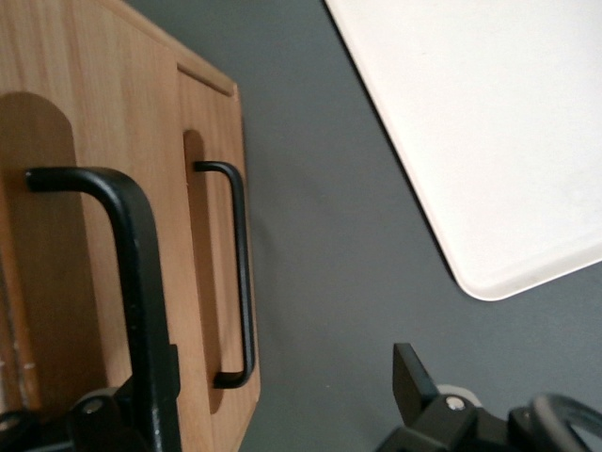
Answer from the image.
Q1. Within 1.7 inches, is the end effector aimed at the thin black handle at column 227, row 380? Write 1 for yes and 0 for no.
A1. 0

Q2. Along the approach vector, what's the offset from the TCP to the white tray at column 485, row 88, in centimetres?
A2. ~20.4 centimetres.

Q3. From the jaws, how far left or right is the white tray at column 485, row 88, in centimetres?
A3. Right 17.7 centimetres.

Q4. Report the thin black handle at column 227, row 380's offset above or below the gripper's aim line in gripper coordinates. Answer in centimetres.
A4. Down 7.6 centimetres.

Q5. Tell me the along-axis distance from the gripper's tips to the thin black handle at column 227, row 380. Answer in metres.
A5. ~0.105 metres.

